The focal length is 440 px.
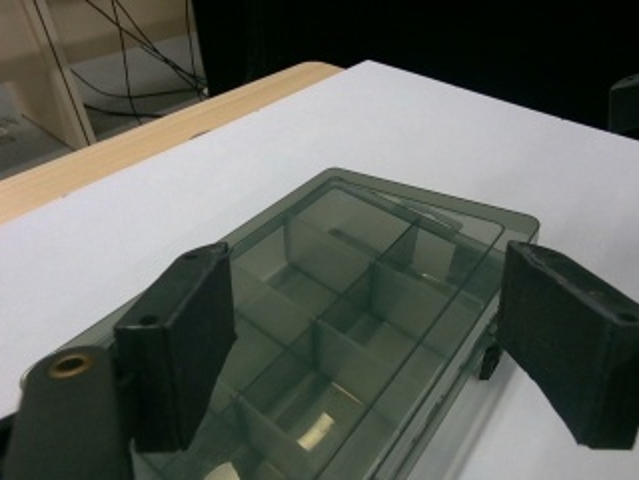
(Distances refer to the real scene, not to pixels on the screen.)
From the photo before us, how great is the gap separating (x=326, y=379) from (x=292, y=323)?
34 millimetres

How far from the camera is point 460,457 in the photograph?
19.1 centimetres

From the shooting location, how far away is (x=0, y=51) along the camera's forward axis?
1.327 meters

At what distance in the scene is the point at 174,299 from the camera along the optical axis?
75 millimetres

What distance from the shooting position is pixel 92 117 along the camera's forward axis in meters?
1.843

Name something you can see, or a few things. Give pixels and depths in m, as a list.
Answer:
- box [360,261]: 0.234 m

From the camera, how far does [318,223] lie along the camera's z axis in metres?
0.280

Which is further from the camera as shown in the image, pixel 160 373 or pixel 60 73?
pixel 60 73

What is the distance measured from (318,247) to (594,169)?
28.2 centimetres

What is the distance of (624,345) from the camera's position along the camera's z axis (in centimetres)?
6.4

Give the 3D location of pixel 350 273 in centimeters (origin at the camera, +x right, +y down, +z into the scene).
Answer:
(1.8, 1.9, 24.5)

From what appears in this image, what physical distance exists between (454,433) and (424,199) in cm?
12.3

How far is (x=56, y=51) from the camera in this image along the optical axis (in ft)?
4.603

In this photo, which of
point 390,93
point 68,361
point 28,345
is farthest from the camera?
point 390,93

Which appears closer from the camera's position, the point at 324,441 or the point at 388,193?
the point at 324,441

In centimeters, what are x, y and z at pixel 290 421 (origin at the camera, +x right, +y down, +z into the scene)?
(-1.3, 8.4, 20.2)

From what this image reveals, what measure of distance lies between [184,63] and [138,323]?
191.1 cm

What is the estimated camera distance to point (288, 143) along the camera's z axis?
0.402 metres
